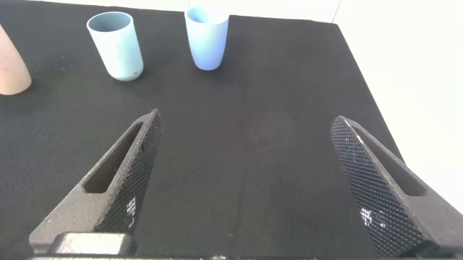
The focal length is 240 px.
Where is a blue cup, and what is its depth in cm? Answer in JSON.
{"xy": [207, 38], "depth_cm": 41.3}
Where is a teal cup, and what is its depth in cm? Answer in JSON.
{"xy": [116, 45], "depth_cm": 37.8}
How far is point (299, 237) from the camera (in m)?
0.283
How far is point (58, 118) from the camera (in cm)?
38.0
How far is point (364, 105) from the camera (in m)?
0.434
